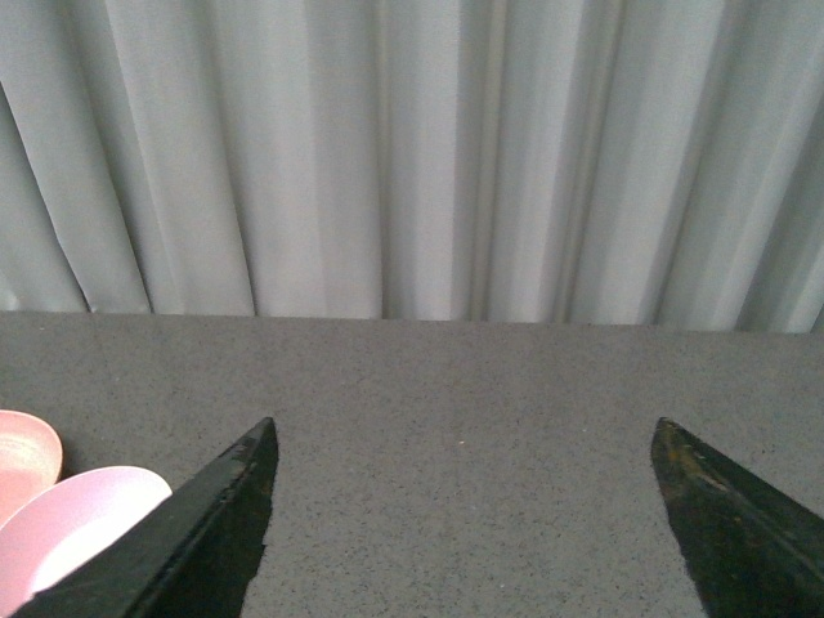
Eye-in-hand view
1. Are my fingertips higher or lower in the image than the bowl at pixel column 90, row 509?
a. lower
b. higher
b. higher
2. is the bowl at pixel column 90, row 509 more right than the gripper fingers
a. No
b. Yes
a. No
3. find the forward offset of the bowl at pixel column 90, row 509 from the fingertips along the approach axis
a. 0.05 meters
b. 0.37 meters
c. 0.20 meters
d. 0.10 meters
c. 0.20 meters
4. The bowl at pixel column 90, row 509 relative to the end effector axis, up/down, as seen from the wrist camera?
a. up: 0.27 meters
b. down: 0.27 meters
b. down: 0.27 meters
